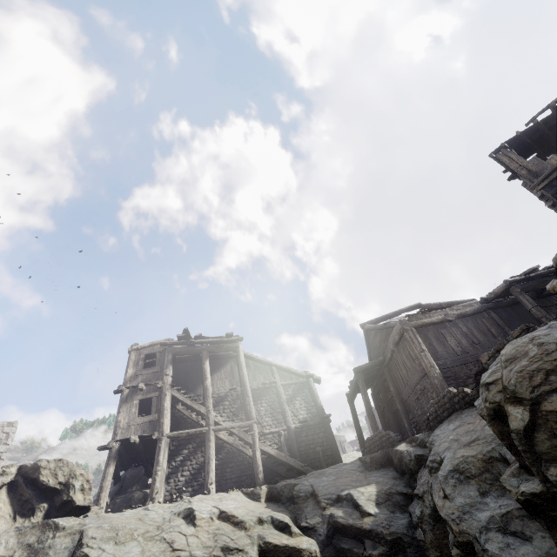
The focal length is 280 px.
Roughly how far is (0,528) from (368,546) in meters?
11.0

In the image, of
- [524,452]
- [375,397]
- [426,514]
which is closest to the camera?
[524,452]

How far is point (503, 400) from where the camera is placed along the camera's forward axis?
4219 millimetres

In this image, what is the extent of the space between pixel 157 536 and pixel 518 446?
33.0 ft

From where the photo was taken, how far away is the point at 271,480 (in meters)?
15.6

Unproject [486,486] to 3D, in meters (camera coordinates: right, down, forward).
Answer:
(4.29, 4.29, 5.73)

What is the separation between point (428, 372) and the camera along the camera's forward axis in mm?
13516

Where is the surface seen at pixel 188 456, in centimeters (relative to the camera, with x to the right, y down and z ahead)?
(-508, 1003, 1570)

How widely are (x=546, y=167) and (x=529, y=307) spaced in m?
6.37

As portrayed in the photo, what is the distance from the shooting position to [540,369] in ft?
12.8

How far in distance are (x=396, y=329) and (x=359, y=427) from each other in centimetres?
900

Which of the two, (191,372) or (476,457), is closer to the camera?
(476,457)

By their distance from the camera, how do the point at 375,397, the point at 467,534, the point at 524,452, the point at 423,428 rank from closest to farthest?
the point at 524,452, the point at 467,534, the point at 423,428, the point at 375,397

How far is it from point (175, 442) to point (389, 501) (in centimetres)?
1178

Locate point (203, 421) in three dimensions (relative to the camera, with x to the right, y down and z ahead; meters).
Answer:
(-4.57, 8.70, 16.92)

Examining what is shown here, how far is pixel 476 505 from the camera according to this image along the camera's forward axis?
18.2ft

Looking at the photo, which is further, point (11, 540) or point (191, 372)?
point (191, 372)

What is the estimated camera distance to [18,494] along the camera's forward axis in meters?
8.99

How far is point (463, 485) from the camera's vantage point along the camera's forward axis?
20.1ft

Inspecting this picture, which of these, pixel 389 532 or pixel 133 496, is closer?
pixel 389 532

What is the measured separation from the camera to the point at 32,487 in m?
9.21

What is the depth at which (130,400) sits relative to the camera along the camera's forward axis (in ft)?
50.4

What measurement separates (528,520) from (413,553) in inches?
207
